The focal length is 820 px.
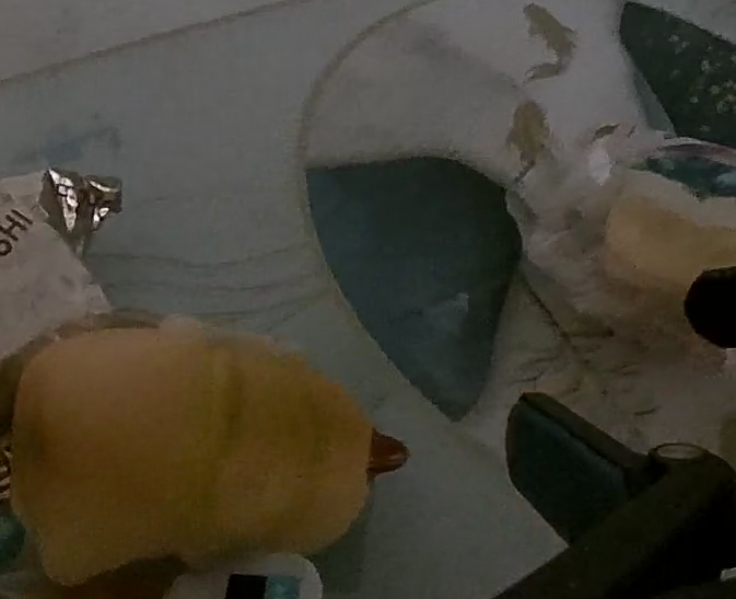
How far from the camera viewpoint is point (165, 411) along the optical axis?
0.458ft

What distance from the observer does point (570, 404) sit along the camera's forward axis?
219 mm

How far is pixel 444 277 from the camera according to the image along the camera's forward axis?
23.9 centimetres

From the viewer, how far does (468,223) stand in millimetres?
253

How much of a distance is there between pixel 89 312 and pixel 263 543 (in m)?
0.062

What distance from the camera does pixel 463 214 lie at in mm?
255

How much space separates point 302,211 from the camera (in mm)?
245

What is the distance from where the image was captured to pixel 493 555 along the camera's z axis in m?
0.190

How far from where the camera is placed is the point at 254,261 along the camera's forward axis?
0.232m

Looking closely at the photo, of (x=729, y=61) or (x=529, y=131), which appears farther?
(x=729, y=61)

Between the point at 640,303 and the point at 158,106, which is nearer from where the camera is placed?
the point at 640,303

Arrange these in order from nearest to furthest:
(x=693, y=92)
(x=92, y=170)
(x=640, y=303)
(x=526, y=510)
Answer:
1. (x=526, y=510)
2. (x=640, y=303)
3. (x=92, y=170)
4. (x=693, y=92)

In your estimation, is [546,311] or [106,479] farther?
[546,311]

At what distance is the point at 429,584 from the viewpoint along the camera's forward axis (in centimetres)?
18.4

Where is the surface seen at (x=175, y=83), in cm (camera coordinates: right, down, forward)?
(-6.6, -7.5, 27.2)

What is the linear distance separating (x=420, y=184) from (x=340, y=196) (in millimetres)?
27

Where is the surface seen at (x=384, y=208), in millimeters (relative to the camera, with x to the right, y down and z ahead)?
(5, -28, 251)

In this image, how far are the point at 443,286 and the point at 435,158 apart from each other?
2.08 inches

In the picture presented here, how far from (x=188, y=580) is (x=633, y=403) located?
132 mm

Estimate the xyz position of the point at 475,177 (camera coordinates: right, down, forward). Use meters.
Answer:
(0.035, -0.039, 0.265)

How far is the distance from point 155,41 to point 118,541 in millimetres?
207

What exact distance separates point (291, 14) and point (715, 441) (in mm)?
219

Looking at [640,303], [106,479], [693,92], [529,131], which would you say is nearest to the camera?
[106,479]
